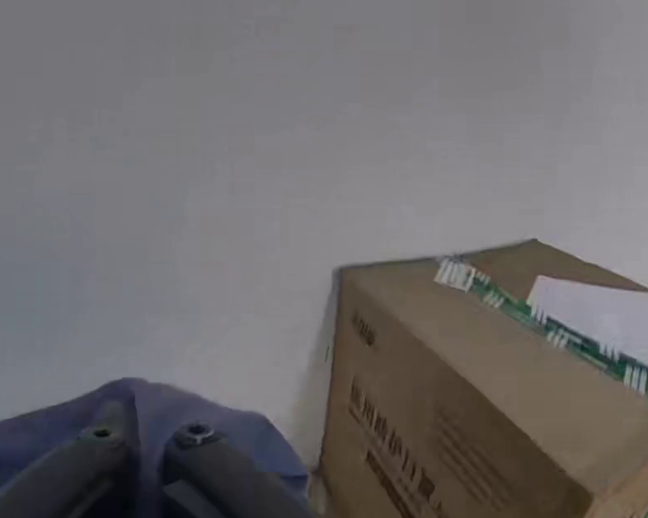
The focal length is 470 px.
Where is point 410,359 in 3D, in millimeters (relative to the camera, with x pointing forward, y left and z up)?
(704, -135, -148)

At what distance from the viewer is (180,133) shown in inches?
26.56

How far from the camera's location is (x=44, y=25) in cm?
53.2

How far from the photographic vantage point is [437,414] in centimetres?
64.2

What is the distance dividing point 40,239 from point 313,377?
0.586 m

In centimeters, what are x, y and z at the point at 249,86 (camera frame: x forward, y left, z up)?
(69.6, 10.7, 27.0)

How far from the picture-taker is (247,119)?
0.713 meters

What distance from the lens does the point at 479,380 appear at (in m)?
0.592

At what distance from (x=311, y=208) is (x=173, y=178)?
0.801ft

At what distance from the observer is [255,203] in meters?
0.765

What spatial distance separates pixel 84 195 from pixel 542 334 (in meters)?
0.753

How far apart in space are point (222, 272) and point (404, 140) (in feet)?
1.322

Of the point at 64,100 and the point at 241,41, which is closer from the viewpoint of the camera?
the point at 64,100

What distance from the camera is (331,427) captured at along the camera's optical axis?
3.215 feet

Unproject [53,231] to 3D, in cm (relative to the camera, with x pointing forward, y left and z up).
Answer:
(63.7, 41.4, 3.9)

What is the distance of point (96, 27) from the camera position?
56.8 cm

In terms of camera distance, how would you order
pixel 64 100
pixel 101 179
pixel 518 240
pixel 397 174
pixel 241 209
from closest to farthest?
pixel 64 100 → pixel 101 179 → pixel 241 209 → pixel 397 174 → pixel 518 240

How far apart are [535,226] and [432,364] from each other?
0.575 meters

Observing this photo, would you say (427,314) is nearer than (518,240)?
Yes

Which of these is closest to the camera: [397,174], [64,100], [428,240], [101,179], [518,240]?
[64,100]

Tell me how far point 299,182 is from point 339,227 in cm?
11.6

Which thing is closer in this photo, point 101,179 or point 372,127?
point 101,179

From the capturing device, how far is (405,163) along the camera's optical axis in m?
0.861
